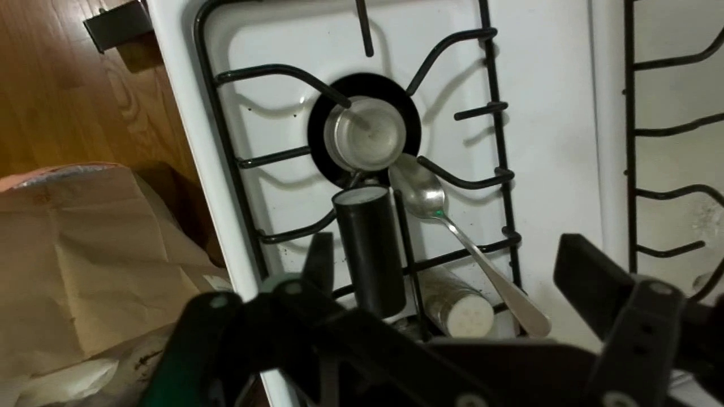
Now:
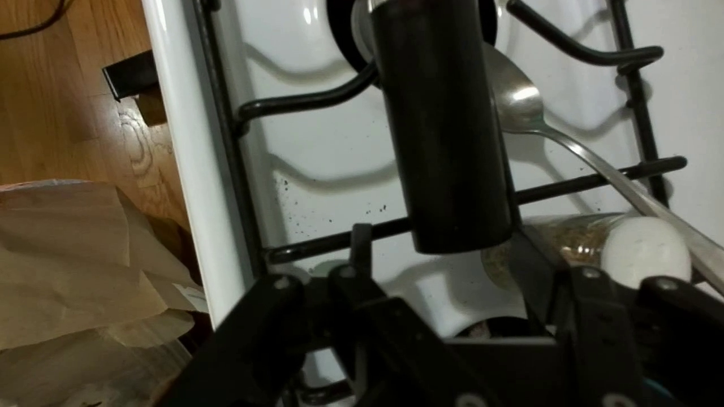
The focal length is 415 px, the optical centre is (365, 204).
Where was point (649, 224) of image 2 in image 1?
[474, 300]
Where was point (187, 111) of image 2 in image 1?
[228, 227]
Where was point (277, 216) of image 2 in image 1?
[280, 270]
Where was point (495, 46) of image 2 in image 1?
[418, 154]
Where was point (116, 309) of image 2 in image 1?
[175, 304]
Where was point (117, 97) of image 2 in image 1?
[101, 50]
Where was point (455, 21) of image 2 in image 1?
[375, 214]
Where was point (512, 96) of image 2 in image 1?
[425, 194]
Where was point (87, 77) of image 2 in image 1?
[65, 22]
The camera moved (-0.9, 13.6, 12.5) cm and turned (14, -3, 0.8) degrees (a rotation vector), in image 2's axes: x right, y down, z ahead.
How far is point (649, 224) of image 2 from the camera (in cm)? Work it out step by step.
Match in image 1: (474, 300)
Lens distortion: small
With the camera's turn undone = (474, 300) rotated by (-14, 3, -0.8) degrees = (511, 416)
Disparity in y = 416 − 224 = 192 px
Pixels from centre = 416 − 204 = 212 px
Depth = (focal length × move down − pixels from centre × move ahead) ÷ disparity = (415 × 13.6 − 212 × 12.5) ÷ 192 = (5644 − 2650) ÷ 192 = 2994 ÷ 192 = 15.6 cm
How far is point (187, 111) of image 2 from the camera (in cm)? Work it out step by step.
Match in image 1: (228, 227)
Lens distortion: small
With the camera's turn undone = (228, 227) rotated by (-14, 3, -0.8) degrees = (247, 333)
Disparity in y = 333 − 111 = 222 px
Pixels from centre = 333 − 204 = 129 px
Depth = (focal length × move down − pixels from centre × move ahead) ÷ disparity = (415 × 13.6 − 129 × 12.5) ÷ 222 = (5644 − 1612.5) ÷ 222 = 4031.5 ÷ 222 = 18.2 cm
